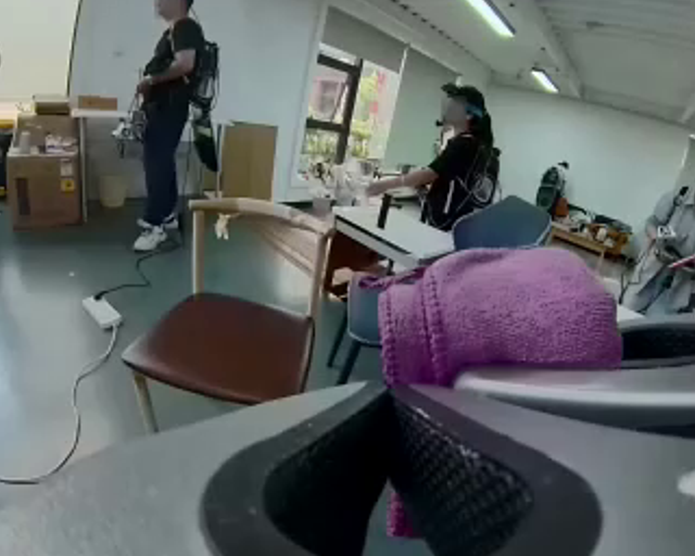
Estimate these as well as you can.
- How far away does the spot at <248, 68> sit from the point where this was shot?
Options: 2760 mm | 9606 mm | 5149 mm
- 2760 mm
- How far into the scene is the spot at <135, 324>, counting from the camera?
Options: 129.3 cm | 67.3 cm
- 129.3 cm
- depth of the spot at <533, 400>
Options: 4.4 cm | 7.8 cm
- 7.8 cm
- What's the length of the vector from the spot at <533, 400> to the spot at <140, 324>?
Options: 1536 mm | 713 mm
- 1536 mm
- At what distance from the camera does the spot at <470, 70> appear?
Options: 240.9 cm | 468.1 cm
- 468.1 cm
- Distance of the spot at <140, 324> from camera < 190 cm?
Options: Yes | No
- Yes
